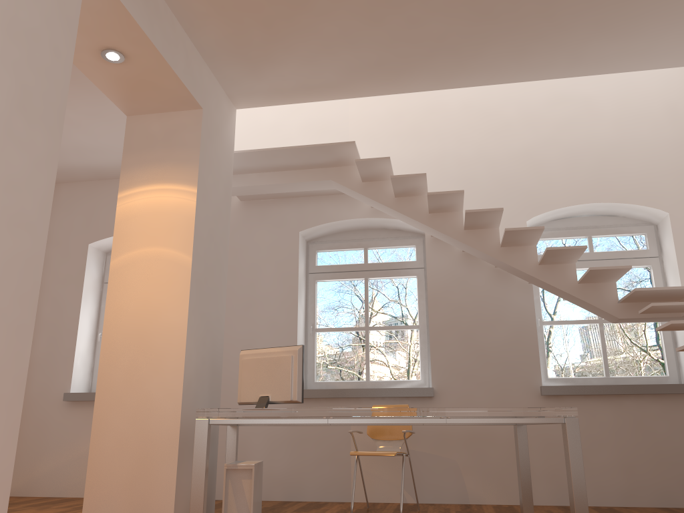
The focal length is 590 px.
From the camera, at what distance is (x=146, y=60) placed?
395 centimetres

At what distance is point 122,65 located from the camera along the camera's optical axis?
400 cm

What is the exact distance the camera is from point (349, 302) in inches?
318

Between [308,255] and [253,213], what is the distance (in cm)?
75

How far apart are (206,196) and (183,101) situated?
0.72 metres

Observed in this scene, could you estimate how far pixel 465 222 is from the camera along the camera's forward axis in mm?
5028

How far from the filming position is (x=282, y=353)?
12.9 ft

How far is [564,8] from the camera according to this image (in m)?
4.06

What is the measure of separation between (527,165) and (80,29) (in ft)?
13.8

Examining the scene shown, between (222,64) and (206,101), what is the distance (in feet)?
1.05

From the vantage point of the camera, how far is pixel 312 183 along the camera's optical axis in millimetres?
5641

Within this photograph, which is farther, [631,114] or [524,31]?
[631,114]

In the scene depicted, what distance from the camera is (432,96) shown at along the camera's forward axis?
20.9ft

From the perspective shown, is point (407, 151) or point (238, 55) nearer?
point (238, 55)

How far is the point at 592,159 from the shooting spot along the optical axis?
5.88 meters

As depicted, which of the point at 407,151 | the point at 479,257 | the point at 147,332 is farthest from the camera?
the point at 407,151

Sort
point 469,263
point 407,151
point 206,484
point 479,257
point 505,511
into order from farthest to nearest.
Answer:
point 407,151
point 469,263
point 479,257
point 505,511
point 206,484

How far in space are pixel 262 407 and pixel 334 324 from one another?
4.20 metres

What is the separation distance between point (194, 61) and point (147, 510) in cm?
315

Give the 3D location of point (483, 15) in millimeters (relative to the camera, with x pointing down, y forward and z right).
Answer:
(-1677, 4126, 989)

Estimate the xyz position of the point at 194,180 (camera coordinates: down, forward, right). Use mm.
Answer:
(-565, 4378, -1089)

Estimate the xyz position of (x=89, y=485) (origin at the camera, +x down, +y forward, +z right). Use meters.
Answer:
(1.50, 3.87, -1.65)

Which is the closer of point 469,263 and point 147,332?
point 147,332
